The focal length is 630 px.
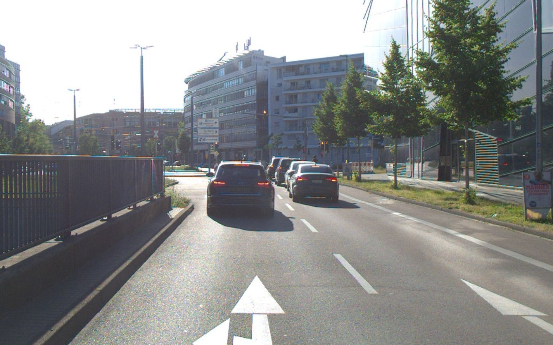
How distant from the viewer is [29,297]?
19.0 ft

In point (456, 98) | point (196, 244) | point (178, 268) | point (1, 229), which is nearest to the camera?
point (1, 229)

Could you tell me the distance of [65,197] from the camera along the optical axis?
771 centimetres

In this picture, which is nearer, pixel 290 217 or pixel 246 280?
pixel 246 280

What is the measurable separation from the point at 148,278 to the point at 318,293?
2.20 m

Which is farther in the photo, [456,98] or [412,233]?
[456,98]

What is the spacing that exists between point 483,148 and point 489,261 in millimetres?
22798

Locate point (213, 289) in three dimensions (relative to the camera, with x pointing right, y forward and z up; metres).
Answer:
(-0.75, 7.45, -1.33)

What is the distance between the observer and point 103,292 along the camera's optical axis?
6.60m

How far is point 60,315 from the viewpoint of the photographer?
223 inches

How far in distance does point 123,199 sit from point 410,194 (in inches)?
662

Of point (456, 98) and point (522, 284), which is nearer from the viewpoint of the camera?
point (522, 284)

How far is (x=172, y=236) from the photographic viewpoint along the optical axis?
12370 mm

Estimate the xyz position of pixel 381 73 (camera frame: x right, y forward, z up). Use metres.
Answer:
(5.11, 30.74, 4.63)

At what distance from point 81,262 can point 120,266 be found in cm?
54

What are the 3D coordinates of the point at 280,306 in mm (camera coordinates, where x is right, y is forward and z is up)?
(49, 6814, -1380)

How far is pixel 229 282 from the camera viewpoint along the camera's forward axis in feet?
26.3

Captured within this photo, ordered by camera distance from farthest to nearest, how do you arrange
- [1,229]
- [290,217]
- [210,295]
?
1. [290,217]
2. [210,295]
3. [1,229]

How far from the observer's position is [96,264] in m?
8.21

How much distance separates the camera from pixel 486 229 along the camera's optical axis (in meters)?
14.6

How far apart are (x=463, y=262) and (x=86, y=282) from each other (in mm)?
5886

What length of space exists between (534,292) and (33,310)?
18.8ft

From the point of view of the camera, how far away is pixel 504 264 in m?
9.90
